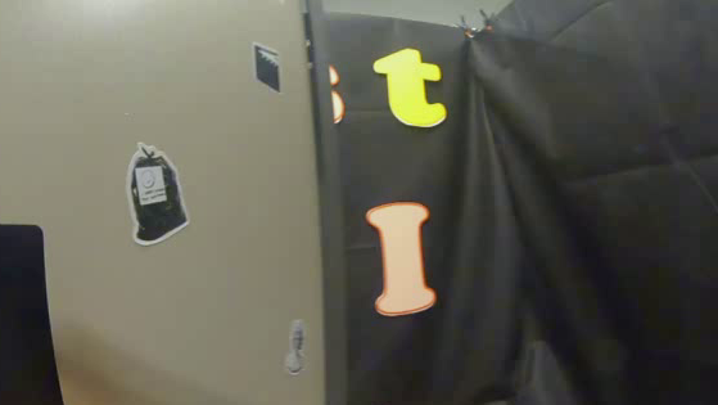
Q: Does the pale door seen at x=114, y=160 appear deeper in the image than the surface at x=3, y=185?
A: Yes
Q: Which of the surface at x=262, y=9 and the surface at x=197, y=54 is the camera farther from?
A: The surface at x=262, y=9
Q: From the camera, how far is the surface at x=592, y=342 in cm?
A: Approximately 71.1 cm
Q: hey which is further back, the surface at x=116, y=152 or the surface at x=267, y=325
A: The surface at x=267, y=325
Q: From this vantage point, how far off is the surface at x=271, y=329 in cm?
A: Approximately 25.4 cm
